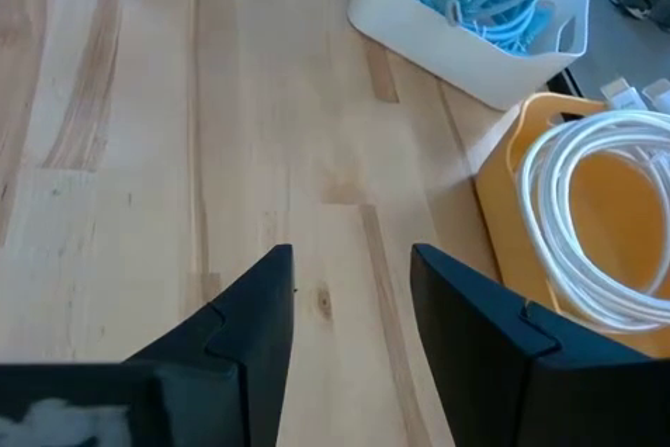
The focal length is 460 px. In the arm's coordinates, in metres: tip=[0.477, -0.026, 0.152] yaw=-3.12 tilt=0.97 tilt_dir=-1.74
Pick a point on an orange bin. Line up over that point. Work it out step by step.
Orange bin: at (617, 208)
Where the gripper would land: (259, 391)
Offset right in the picture ≈ 0.273 m
Offset up in the picture ≈ 0.147 m
Picture right, in the arm's axes = (cos(yaw), sin(yaw)) = (cos(-3.12), sin(-3.12)) = (-1.000, -0.022)
Picture up, in the arm's axes = (-sin(yaw), cos(yaw)) = (0.022, -1.000)
Move = offset right × picture right + offset up × picture up = 0.273 × (-1.000, -0.022) + 0.147 × (0.022, -1.000) = (-0.270, -0.153) m
New position = tip + move = (0.477, -0.026) + (-0.270, -0.153) = (0.207, -0.179) m
Distance to move = √((-0.270)² + (-0.153)²) = 0.310 m
Lined up already (within 0.02 m)? 0.310 ≥ 0.02, so no
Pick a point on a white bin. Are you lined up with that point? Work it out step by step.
White bin: at (497, 75)
Where the gripper would land: (259, 391)
Offset right in the picture ≈ 0.179 m
Offset up in the picture ≈ 0.255 m
Picture right, in the arm's axes = (cos(yaw), sin(yaw)) = (cos(-3.12), sin(-3.12)) = (-1.000, -0.022)
Picture up, in the arm's axes = (-sin(yaw), cos(yaw)) = (0.022, -1.000)
Move = offset right × picture right + offset up × picture up = 0.179 × (-1.000, -0.022) + 0.255 × (0.022, -1.000) = (-0.173, -0.259) m
New position = tip + move = (0.477, -0.026) + (-0.173, -0.259) = (0.304, -0.285) m
Distance to move = √((-0.173)² + (-0.259)²) = 0.311 m
Lined up (within 0.02 m)? 0.311 ≥ 0.02, so no
